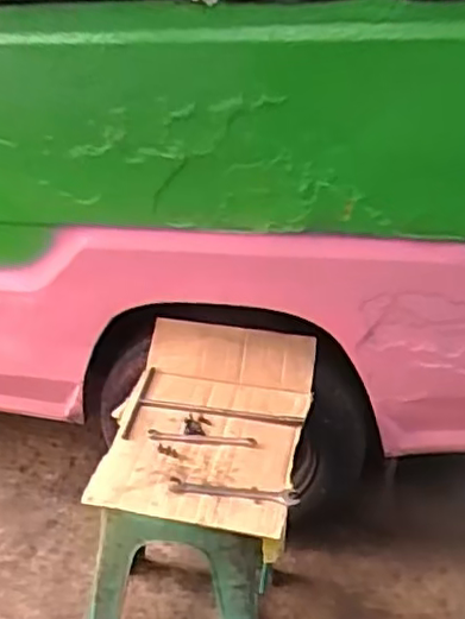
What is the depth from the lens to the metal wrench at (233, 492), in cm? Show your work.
Edge pixels: (169, 489), (299, 499)
True size across the line of sight ≈ 20.4 cm
Size in the image = √((299 - 169)² + (499 - 489)²) = 130 px
Focal length ≈ 740 px
Distance from the camera = focal length · true size / size in the image = 740 · 20.4 / 130 = 116.1 cm
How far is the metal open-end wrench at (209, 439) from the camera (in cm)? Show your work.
Edge pixels: (148, 434), (257, 443)
True size across the line of sight ≈ 18.6 cm
Size in the image = √((257 - 148)² + (443 - 434)²) = 109 px
Distance from the camera = focal length · true size / size in the image = 740 · 18.6 / 109 = 126.3 cm
